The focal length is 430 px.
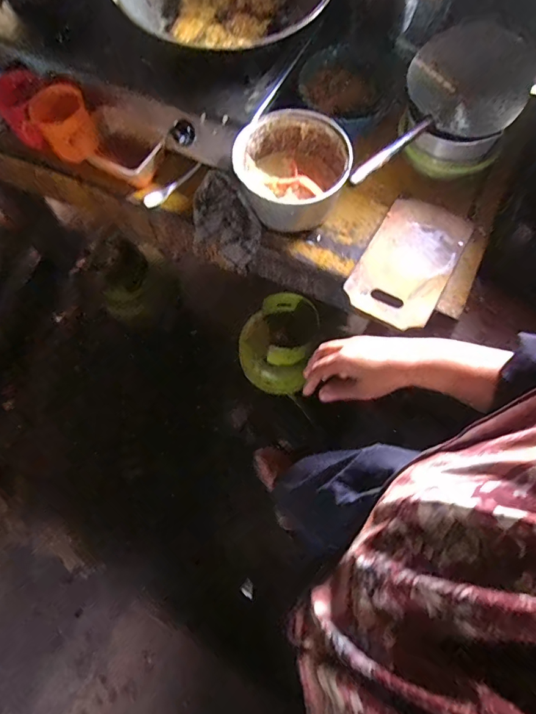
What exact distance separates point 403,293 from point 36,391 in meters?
1.19

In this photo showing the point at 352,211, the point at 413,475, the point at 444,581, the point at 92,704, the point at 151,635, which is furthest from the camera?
the point at 151,635

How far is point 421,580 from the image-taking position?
0.864 ft

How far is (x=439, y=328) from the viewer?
0.76 meters

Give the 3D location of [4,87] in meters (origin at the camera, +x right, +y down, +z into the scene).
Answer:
(-0.554, -0.566, 0.904)

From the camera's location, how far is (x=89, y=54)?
2.799ft

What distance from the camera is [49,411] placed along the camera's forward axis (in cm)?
139.4

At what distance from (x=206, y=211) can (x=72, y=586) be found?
107.3 cm

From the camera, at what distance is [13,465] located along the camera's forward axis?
1.34 metres

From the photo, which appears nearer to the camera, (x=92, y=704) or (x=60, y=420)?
(x=92, y=704)

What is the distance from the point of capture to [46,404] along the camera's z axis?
4.577ft

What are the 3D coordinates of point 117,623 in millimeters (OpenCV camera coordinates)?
(-414, 733, 1182)

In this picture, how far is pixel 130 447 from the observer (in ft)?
4.66

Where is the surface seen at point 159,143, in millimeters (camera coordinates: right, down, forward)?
(-218, -429, 862)

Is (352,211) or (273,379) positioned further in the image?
(273,379)

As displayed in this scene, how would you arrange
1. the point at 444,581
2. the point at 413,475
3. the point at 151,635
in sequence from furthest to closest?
the point at 151,635 → the point at 413,475 → the point at 444,581

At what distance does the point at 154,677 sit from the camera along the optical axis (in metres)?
1.16

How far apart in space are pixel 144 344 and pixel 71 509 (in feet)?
1.79

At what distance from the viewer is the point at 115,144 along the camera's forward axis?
91.2cm

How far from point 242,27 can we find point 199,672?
1561 millimetres

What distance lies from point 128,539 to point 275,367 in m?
0.69

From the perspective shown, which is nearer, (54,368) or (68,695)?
(68,695)

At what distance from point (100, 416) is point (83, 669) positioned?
2.276 ft
